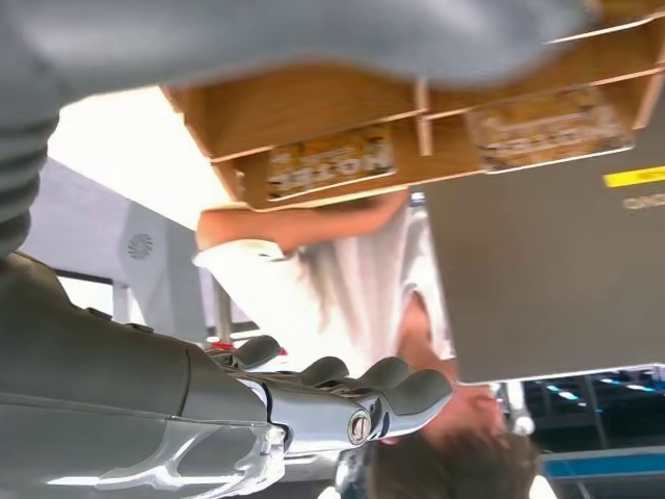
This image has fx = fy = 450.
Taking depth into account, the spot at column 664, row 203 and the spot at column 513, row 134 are 23 cm apart.
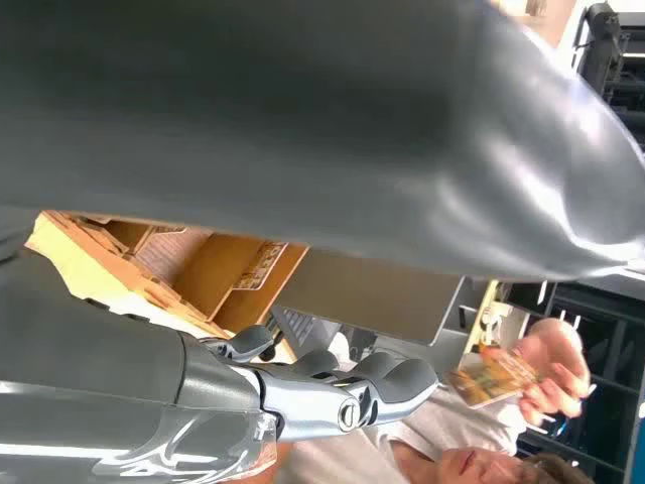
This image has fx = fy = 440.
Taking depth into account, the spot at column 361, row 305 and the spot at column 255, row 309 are 16 cm apart.
